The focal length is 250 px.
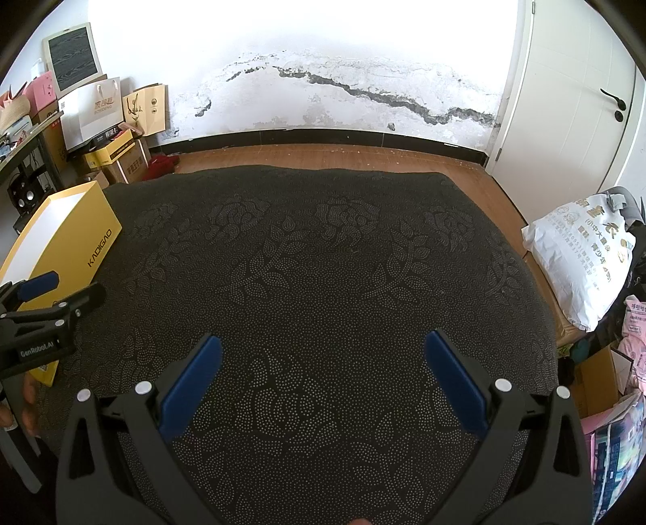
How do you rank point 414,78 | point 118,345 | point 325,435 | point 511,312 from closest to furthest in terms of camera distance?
point 325,435, point 118,345, point 511,312, point 414,78

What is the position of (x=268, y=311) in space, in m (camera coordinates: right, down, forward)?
(-0.057, 0.048, 0.249)

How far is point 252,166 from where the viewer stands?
0.436 meters

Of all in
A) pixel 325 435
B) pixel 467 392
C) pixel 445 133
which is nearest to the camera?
pixel 467 392

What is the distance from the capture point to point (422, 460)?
0.504 feet

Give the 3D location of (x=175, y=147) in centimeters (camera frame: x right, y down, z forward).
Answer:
(-106.7, -84.2, 139.3)

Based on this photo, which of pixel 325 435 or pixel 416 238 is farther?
pixel 416 238

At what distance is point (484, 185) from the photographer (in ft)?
4.222

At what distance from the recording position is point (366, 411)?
0.616 feet

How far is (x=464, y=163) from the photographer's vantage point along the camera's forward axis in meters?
1.442

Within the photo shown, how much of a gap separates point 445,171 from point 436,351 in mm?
1553

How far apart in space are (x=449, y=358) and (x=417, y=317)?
0.564ft

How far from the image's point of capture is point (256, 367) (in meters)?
0.211

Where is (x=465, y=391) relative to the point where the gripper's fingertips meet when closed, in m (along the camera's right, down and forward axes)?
(0.049, 0.009, -0.060)

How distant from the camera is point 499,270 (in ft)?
0.957

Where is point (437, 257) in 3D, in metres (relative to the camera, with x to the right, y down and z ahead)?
(0.149, -0.010, 0.302)

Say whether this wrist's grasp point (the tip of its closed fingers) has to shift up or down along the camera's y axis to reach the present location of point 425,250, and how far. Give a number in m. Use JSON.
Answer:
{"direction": "up", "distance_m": 0.055}

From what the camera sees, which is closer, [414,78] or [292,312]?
[292,312]

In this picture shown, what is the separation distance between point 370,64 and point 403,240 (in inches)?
52.26

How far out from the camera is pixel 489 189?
1257 millimetres

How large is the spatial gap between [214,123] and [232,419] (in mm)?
1667

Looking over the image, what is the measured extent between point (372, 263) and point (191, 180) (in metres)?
0.371

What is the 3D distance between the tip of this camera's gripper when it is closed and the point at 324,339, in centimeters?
10.9

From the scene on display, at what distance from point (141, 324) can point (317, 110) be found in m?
1.464

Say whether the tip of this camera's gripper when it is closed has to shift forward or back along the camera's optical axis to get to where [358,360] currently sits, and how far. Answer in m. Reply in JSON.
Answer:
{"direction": "forward", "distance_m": 0.089}

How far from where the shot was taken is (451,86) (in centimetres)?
108.1

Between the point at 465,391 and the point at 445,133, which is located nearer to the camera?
the point at 465,391
